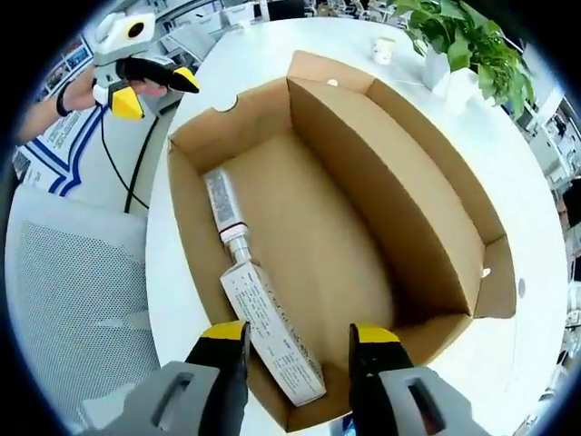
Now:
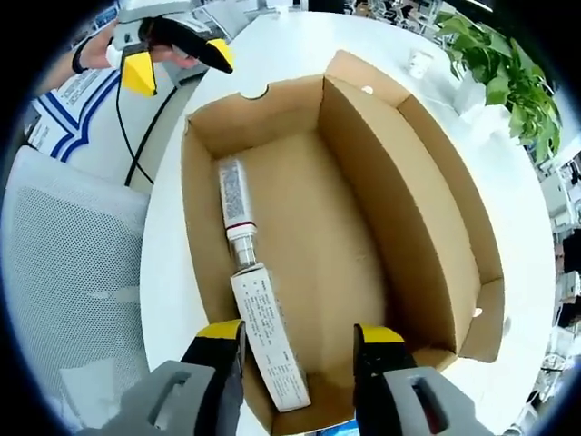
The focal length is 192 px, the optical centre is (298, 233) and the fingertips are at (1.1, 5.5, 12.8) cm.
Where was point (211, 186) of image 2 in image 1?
[201, 197]
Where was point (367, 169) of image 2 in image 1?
[343, 154]
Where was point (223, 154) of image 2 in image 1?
[209, 168]
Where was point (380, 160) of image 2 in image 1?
[356, 146]
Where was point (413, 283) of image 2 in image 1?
[410, 255]
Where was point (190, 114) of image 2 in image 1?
[171, 135]
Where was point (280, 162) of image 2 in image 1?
[262, 165]
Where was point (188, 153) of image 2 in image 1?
[175, 167]
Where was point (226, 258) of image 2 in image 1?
[223, 260]
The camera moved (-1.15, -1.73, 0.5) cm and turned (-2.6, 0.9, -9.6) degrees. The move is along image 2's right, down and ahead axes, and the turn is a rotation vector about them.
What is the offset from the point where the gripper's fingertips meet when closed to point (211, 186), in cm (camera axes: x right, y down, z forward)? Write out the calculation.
In image 1: (201, 197)
Lens distortion: too large to triangulate
Depth ≈ 18.6 cm
Right of the camera ≈ -9.3 cm
Down from the camera ≈ -5.0 cm
Offset = (right, down, depth) − fingertips = (-9.3, -5.0, 18.6) − (1.1, 5.5, 12.8) = (-10.4, -10.5, 5.8) cm
Would the fingertips close on that exact spot? no
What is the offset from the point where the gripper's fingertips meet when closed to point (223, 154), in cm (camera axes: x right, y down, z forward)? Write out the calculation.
In image 1: (209, 168)
Lens distortion: too large to triangulate
Depth ≈ 21.6 cm
Right of the camera ≈ -9.5 cm
Down from the camera ≈ -10.0 cm
Offset = (right, down, depth) − fingertips = (-9.5, -10.0, 21.6) − (1.1, 5.5, 12.8) = (-10.6, -15.5, 8.8) cm
Would the fingertips close on that exact spot? no
